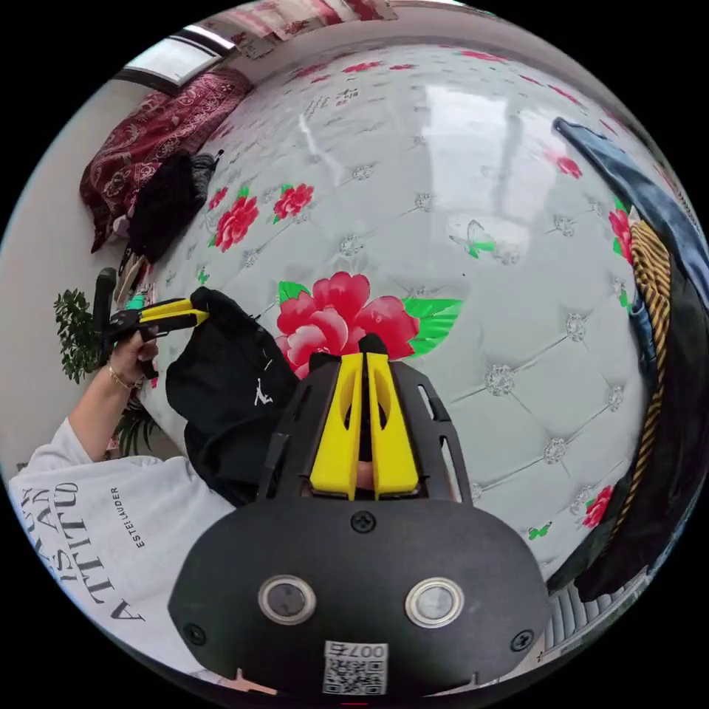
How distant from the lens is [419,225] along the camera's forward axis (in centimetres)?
27.6

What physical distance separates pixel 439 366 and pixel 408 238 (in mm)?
200

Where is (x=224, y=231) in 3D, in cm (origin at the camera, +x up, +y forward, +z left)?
(36.0, 44.1, 36.7)

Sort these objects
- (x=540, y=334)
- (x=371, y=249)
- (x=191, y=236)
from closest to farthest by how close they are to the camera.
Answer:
1. (x=540, y=334)
2. (x=371, y=249)
3. (x=191, y=236)

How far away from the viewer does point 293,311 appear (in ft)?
1.151

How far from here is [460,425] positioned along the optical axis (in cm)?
25.8

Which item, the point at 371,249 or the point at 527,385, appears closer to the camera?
the point at 527,385

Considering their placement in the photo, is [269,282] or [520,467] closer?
[520,467]

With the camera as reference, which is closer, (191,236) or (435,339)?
(435,339)

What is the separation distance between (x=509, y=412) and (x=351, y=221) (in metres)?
0.389

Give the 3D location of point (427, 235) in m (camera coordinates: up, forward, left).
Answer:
(0.191, 0.272, -0.107)

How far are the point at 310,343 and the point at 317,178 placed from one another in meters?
0.363

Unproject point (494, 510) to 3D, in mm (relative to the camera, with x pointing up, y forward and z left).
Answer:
(-233, 234, -216)

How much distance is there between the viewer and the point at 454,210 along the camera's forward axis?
0.839ft

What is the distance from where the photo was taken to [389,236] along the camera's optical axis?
29.2 cm

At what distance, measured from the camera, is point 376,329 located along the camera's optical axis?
30.0cm

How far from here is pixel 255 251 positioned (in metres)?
0.390

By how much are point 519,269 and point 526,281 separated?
0.79 inches

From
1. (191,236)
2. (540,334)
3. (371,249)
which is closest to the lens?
(540,334)

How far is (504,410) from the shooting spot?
0.239m

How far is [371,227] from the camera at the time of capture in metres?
0.302

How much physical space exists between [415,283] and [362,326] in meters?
0.100

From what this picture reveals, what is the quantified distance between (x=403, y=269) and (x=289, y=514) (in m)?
0.311
